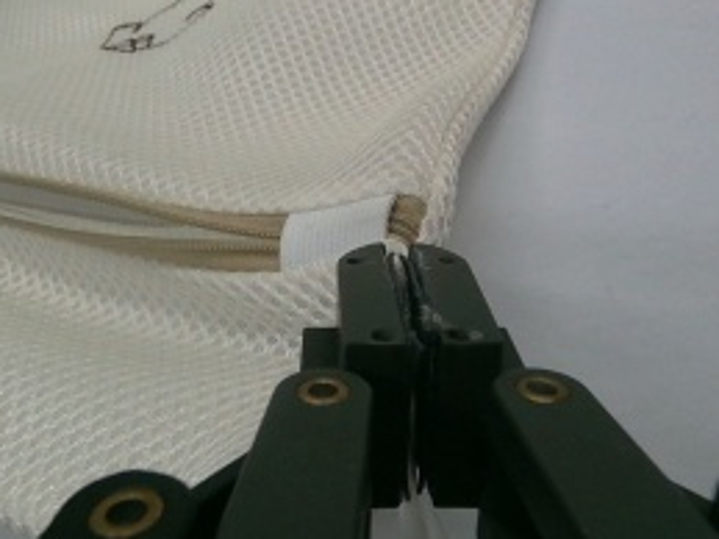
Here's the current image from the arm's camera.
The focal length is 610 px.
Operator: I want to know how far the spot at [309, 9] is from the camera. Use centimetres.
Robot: Roughly 19.9 cm
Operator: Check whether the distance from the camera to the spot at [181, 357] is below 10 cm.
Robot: No
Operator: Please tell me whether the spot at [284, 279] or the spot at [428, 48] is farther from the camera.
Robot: The spot at [428, 48]
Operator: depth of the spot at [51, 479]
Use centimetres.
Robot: Roughly 11.3 cm
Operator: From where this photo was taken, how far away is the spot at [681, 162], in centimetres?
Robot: Roughly 15.4 cm
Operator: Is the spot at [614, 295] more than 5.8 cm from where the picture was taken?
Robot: Yes
